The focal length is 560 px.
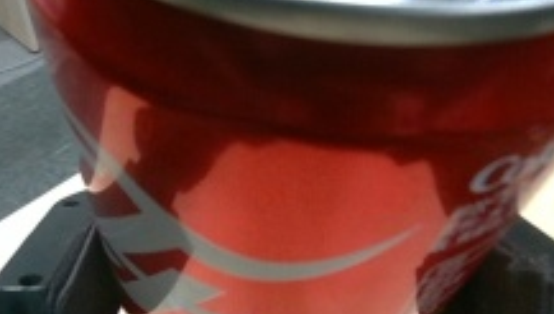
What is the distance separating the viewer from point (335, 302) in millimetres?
63

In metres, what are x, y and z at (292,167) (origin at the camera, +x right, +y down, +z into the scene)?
(0.001, 0.001, 0.048)

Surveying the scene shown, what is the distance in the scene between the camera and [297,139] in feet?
0.149

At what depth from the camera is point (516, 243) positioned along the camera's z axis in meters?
0.082

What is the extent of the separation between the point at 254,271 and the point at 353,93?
2.4cm

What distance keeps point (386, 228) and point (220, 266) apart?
0.058 ft

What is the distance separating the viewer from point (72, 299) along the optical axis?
72mm

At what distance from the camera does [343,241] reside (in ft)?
0.178

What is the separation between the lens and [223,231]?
0.055m

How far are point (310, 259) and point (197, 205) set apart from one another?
1.3cm

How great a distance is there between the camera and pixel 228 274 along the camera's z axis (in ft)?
0.194

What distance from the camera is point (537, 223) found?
439mm

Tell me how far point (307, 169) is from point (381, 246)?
0.014m

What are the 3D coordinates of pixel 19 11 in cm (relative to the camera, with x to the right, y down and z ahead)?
(-76.4, -43.1, 160.5)

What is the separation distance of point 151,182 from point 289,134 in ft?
0.053

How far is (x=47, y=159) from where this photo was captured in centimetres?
135.2

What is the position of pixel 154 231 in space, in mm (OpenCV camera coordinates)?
(-13, 8, 59)

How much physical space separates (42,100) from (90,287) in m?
1.572
